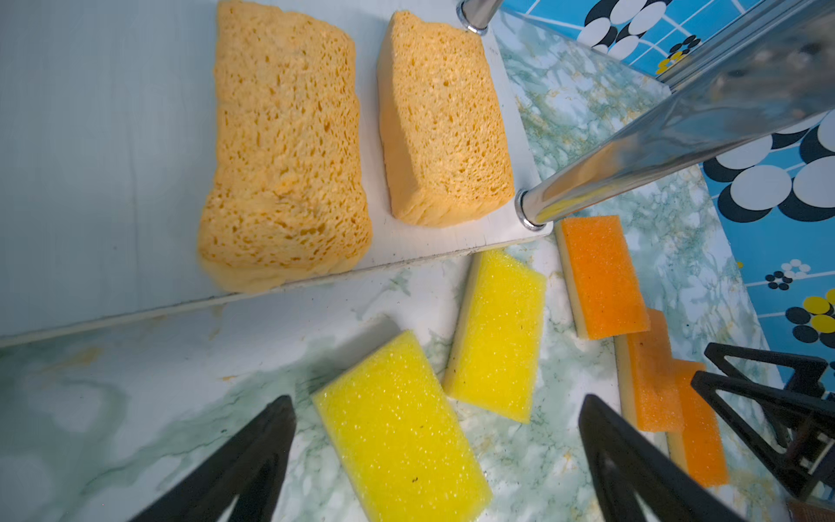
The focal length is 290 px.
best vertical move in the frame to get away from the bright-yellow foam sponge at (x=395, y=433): up
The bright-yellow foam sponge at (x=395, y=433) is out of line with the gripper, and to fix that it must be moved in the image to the right.
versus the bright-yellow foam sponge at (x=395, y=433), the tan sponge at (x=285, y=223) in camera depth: closer
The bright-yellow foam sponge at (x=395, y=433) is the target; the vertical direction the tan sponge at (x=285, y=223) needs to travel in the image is down.
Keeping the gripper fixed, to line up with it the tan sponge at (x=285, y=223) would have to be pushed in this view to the right.
